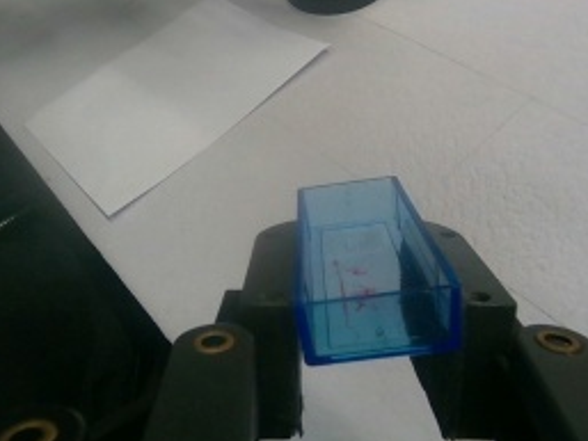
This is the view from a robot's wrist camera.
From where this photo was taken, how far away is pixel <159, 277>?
0.219 m
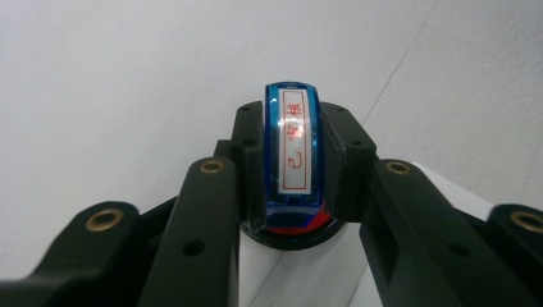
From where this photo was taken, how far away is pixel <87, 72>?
0.186 m
